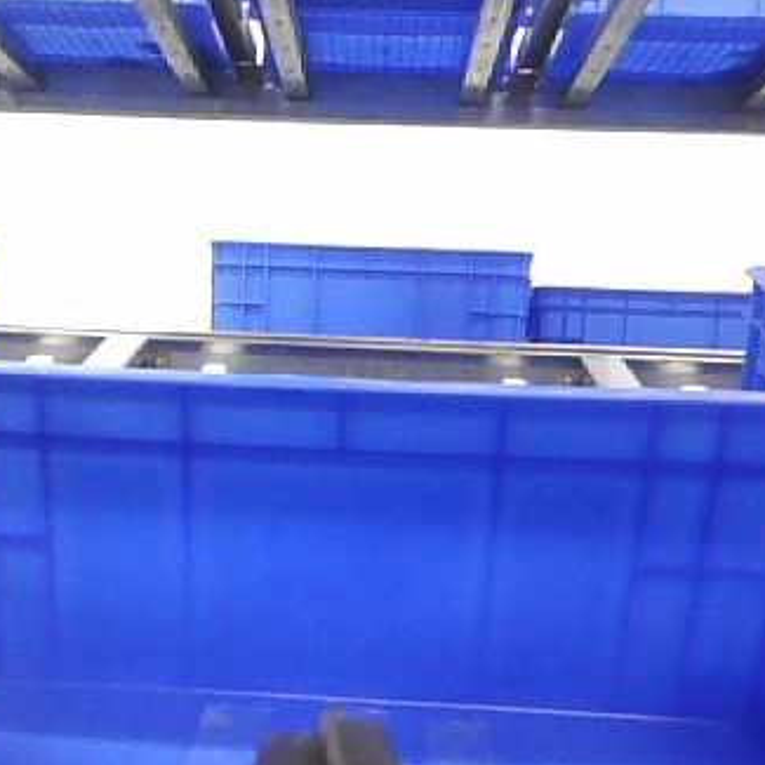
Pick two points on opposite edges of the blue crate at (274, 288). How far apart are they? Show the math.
Real size ≈ 41.5 cm
Edges: (216, 285), (528, 298)
Apparent size = √((528 − 216)² + (298 − 285)²) = 312 px
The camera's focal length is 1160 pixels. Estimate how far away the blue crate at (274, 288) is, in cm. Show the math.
Distance = focal length × real size / apparent size = 1160 × 41.5 / 312 = 154.3 cm
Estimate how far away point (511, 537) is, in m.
0.520
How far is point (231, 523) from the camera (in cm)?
52.6
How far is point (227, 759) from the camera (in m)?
0.514
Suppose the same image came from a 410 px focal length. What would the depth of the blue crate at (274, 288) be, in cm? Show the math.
Distance = focal length × real size / apparent size = 410 × 41.5 / 312 = 54.5 cm
